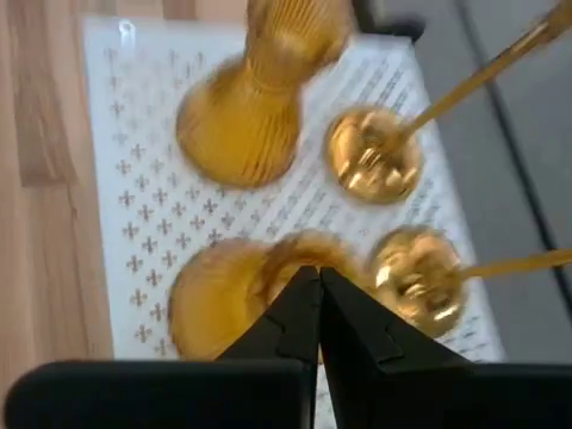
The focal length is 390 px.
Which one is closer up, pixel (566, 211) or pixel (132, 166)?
pixel (132, 166)
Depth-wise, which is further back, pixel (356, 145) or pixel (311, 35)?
pixel (356, 145)
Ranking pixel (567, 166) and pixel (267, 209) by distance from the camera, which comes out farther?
pixel (567, 166)
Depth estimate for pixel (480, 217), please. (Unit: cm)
154.4
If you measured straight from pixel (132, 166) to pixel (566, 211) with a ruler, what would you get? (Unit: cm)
200.0
